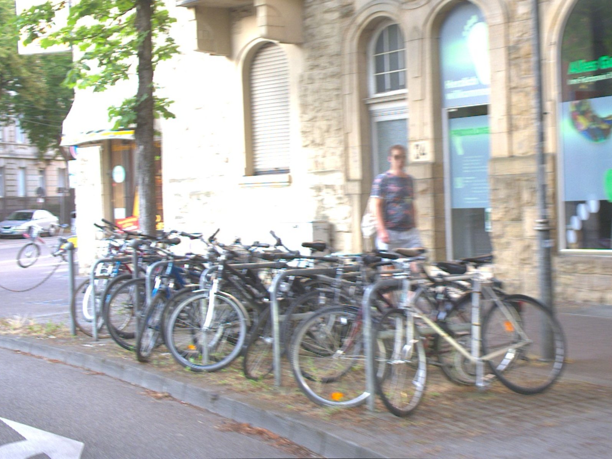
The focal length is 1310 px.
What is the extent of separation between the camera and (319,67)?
62.3ft

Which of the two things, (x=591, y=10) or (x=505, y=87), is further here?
(x=505, y=87)

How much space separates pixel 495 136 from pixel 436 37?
1.58 m

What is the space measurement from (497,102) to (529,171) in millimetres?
1210

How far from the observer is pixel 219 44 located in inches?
796

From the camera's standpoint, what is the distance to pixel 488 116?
17.6 meters

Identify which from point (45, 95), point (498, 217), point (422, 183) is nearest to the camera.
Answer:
point (422, 183)

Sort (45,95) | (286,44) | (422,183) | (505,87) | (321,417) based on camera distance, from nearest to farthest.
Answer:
(321,417), (422,183), (505,87), (286,44), (45,95)

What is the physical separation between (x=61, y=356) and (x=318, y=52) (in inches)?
290

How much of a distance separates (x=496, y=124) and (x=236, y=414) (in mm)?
7870

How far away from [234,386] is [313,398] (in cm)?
142

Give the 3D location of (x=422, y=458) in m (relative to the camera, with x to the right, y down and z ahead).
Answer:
(0.65, 1.27, 7.29)

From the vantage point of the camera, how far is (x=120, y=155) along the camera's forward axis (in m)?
23.4

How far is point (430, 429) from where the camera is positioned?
8098 mm

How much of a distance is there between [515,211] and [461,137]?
161 centimetres

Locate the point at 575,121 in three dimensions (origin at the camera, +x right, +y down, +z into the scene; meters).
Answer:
(3.05, -1.22, 14.82)

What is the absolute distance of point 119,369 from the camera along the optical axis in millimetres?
12071

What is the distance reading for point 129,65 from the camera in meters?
18.7

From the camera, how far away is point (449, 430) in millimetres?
8145

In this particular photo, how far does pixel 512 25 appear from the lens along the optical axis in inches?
614

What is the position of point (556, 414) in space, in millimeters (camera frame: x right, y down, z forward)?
(1615, 1182, 8434)
